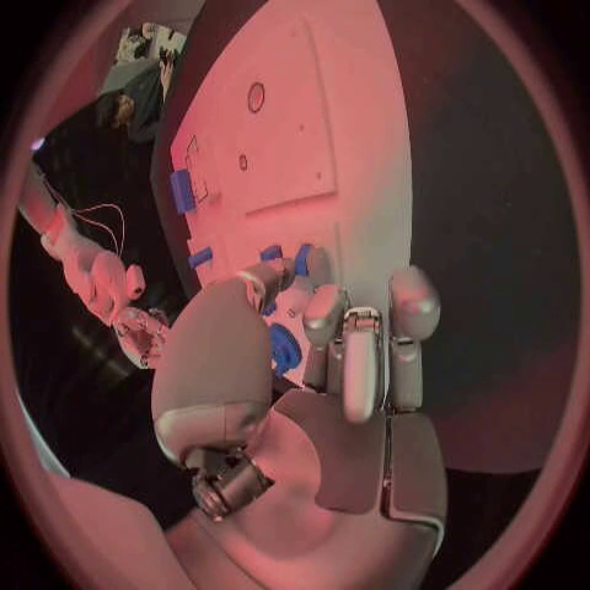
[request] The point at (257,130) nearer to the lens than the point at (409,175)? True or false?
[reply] False.
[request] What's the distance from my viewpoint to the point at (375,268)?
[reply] Estimated at 11.4 centimetres.
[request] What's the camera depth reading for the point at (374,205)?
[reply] Around 9.7 centimetres.
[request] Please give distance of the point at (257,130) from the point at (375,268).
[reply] Best guess: 13.6 centimetres.
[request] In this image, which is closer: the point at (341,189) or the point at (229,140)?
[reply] The point at (341,189) is the nearer one.
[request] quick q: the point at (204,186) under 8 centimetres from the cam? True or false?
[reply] False.
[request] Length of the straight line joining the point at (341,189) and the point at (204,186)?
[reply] ~16.6 centimetres
